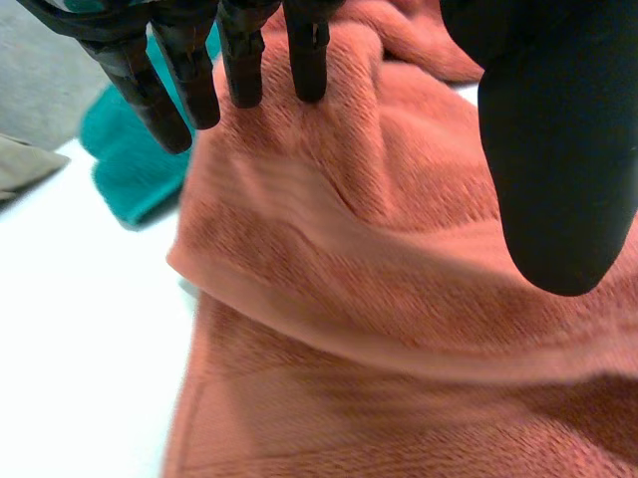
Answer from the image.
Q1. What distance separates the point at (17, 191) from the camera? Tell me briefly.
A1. Its depth is about 403 mm.

